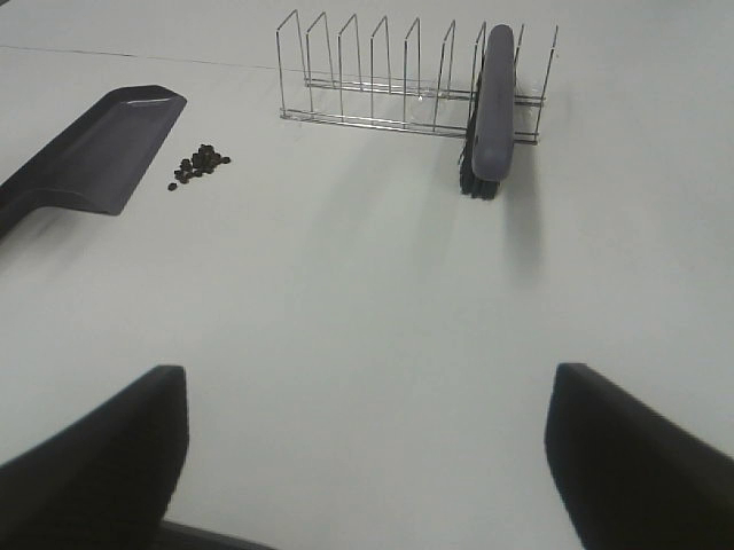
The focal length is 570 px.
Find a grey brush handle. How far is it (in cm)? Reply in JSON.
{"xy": [493, 136], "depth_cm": 41.0}
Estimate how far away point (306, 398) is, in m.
0.41
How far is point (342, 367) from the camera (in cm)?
42.6
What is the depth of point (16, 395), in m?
0.41
